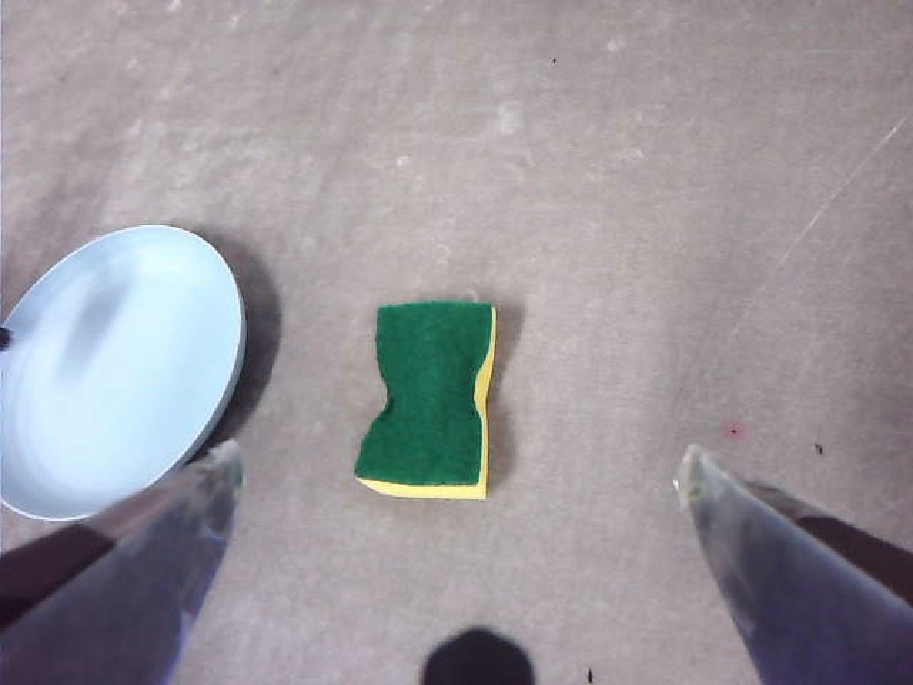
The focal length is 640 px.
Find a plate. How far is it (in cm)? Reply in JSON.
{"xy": [116, 368], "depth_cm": 43.7}
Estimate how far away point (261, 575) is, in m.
0.357
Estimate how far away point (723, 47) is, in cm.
40.8
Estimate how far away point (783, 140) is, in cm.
37.1
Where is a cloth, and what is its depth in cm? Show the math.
Location: (425, 398)
Edges: (420, 497), (431, 302)
Size in pixels = sqrt((431 - 420)^2 + (497 - 302)^2) = 195 px
Actual size: about 10.4 cm
Distance from the camera = focal length * actual size / size in pixels = 640 * 10.4 / 195 = 34.1 cm
